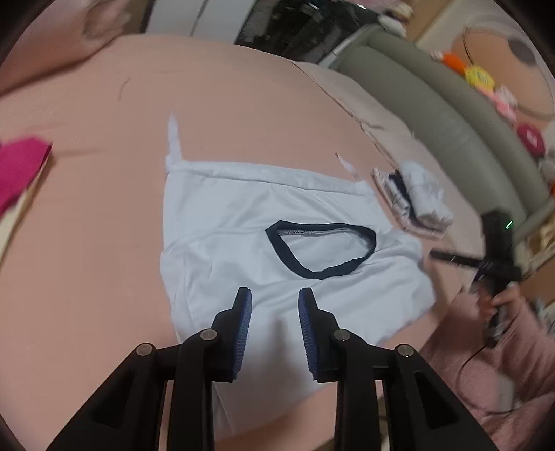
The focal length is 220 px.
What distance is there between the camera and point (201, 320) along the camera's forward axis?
0.151 metres

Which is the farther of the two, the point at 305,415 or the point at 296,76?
the point at 296,76

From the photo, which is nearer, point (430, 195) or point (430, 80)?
point (430, 195)

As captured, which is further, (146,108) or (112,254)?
(146,108)

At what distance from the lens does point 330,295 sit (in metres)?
0.221

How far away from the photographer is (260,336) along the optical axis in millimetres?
165

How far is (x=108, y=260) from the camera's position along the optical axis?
145 millimetres

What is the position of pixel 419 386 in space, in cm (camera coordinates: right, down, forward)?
(5.3, 5.8, 4.9)

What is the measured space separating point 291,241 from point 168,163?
17.4 centimetres

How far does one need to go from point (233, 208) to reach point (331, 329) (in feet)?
0.585

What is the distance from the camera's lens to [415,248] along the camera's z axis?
11.38 inches

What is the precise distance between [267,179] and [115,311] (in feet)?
0.765

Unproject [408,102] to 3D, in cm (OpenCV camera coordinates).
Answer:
(66.4, -63.5, 81.8)

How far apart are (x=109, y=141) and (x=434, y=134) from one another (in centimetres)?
114.2

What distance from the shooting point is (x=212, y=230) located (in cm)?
20.7

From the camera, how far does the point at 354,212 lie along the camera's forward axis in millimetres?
334

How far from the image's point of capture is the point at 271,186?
0.917 feet

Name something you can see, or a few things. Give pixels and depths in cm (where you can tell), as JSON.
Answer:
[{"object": "dark navy collar", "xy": [322, 247], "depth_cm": 25.8}, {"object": "white shirt", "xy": [242, 221], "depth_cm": 23.0}, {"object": "bed", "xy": [259, 102], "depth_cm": 41.3}, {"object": "fuzzy pink sleeve", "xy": [497, 351]}, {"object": "grey-green padded headboard", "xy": [452, 113]}]
